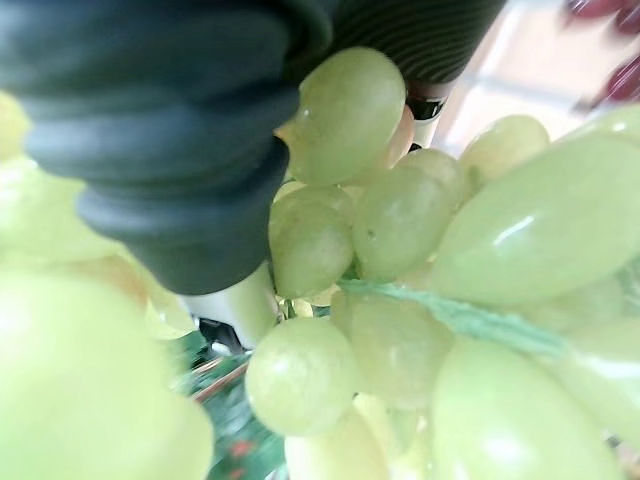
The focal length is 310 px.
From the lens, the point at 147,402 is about 7.9 centimeters away.
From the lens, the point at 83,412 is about 6.7 centimeters away.
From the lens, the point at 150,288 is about 8.4 centimeters away.
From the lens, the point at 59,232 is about 6.3 centimeters away.
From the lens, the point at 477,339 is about 6.6 centimeters away.
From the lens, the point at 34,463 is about 6.2 centimeters away.
